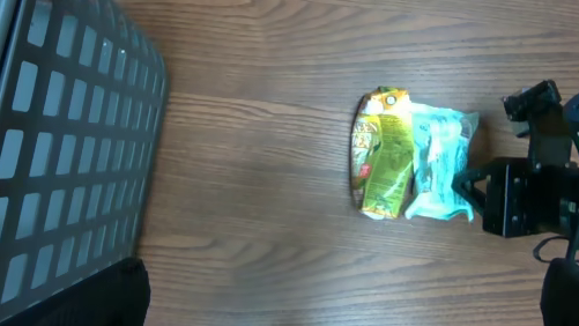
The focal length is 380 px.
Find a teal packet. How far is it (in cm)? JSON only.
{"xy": [444, 127], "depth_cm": 40.4}
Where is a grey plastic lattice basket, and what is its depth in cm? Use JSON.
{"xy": [68, 80], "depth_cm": 23.0}
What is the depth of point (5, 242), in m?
0.20
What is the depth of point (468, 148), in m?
0.44
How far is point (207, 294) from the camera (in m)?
0.42
